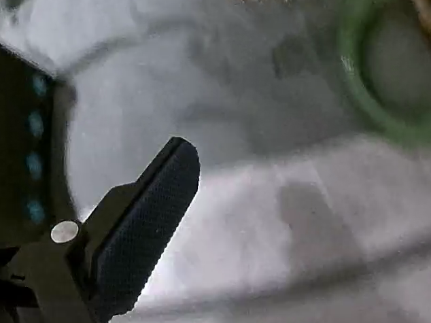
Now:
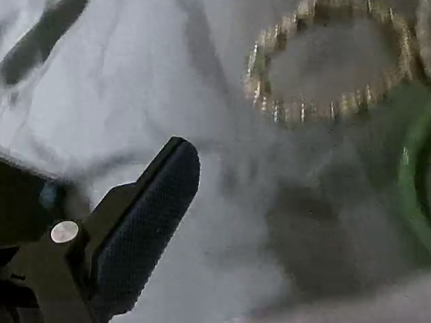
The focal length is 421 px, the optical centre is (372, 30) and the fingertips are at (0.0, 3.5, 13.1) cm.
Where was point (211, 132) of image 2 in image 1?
[185, 13]
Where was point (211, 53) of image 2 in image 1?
out of view
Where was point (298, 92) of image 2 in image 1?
out of view
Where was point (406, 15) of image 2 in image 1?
out of view
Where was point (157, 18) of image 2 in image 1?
out of view
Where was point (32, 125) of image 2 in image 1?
[30, 32]
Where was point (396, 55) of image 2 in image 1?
out of view
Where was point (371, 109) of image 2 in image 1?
out of view
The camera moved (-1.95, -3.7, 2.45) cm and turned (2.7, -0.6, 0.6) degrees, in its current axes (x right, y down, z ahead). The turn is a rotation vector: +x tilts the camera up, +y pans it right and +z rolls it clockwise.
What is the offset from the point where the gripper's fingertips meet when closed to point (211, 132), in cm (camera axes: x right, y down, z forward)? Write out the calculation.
In image 1: (185, 13)
Lens distortion: too large to triangulate
Depth ≈ 14.7 cm
Right of the camera ≈ -6.1 cm
Down from the camera ≈ 3.8 cm
Offset = (right, down, depth) − fingertips = (-6.1, 3.8, 14.7) − (0.0, 3.5, 13.1) = (-6.1, 0.3, 1.6) cm
Between the fingers? no
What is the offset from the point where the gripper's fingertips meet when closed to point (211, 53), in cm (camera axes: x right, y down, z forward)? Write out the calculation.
In image 1: out of view, so can't triangulate
Depth ≈ 16.5 cm
Right of the camera ≈ -6.7 cm
Down from the camera ≈ 1.0 cm
Offset = (right, down, depth) − fingertips = (-6.7, 1.0, 16.5) − (0.0, 3.5, 13.1) = (-6.7, -2.5, 3.4) cm
Between the fingers? no
